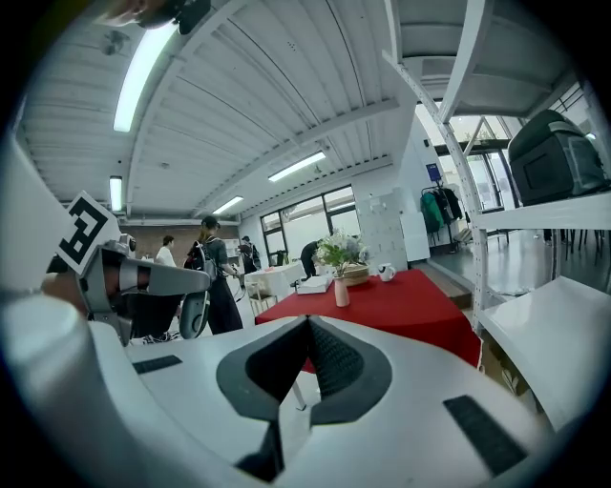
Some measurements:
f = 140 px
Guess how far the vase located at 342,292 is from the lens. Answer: Somewhere near 0.581 m.
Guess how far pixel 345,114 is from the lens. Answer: Somewhere near 1.751 m.
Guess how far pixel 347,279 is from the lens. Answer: Somewhere near 0.801 m.
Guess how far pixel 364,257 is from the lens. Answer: Somewhere near 0.465 m.
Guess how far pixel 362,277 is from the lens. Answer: Somewhere near 0.798 m.
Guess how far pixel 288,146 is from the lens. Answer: Somewhere near 2.211 m.
